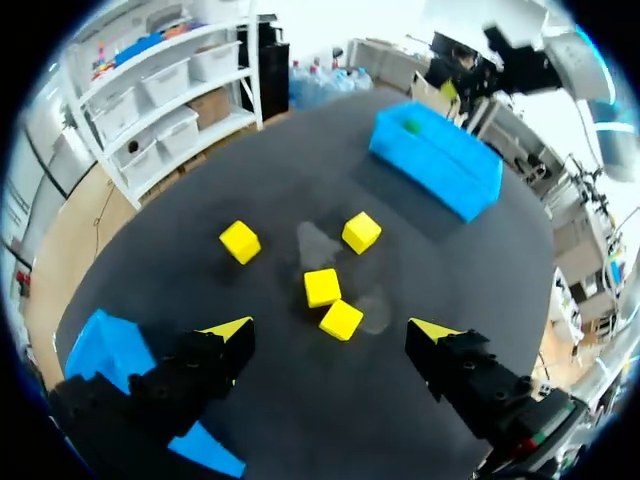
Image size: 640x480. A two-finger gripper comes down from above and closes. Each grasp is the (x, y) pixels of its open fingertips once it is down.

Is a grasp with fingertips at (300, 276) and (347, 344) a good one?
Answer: Yes

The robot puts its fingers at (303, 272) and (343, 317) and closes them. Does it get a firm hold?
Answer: No

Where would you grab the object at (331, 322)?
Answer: [[304, 320], [348, 294]]

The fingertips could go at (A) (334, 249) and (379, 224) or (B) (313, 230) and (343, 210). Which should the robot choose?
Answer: A

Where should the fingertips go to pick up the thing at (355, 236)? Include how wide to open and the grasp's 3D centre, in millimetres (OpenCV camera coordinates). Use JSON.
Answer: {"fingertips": [[335, 230], [381, 244]], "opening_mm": 59, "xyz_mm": [35, -9, 254]}

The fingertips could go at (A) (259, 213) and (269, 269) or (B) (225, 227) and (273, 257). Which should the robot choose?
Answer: B

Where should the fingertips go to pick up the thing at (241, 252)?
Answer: [[218, 246], [268, 246]]

